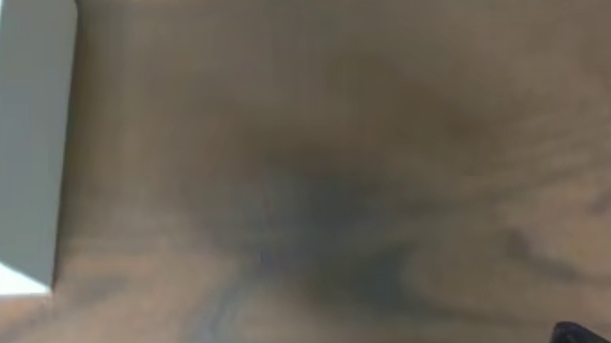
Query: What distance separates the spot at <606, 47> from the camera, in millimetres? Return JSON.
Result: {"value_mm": 371}
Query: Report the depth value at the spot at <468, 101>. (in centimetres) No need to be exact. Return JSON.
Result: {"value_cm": 35}
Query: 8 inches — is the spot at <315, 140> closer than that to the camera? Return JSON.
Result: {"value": false}
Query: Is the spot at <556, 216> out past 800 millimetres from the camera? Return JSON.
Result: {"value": false}
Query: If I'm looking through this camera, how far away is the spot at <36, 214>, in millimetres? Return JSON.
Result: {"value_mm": 281}
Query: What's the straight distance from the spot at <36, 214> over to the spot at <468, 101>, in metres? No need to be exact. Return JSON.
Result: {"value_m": 0.25}
